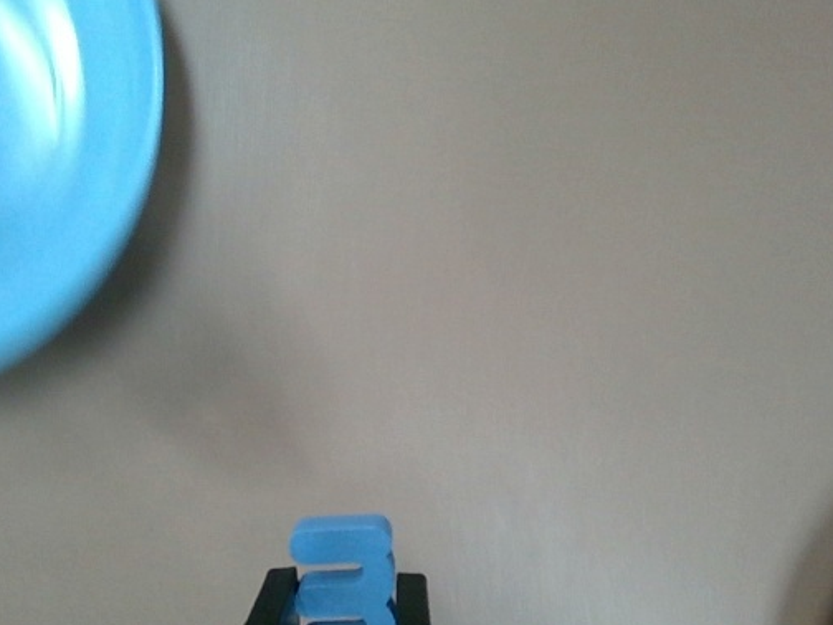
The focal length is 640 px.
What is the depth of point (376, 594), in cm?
14.9
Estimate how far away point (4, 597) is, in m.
0.227
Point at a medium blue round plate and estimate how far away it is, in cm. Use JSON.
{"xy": [0, 283], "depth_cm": 20.4}
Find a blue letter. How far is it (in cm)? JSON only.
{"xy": [341, 589], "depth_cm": 14.9}
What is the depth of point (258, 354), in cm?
23.1
